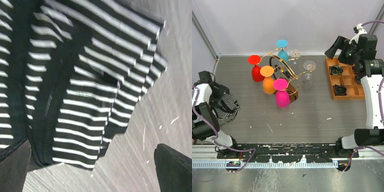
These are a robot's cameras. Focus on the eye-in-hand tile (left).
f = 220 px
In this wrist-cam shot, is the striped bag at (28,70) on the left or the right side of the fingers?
Left
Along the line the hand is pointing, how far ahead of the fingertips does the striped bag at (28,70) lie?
4.9 cm
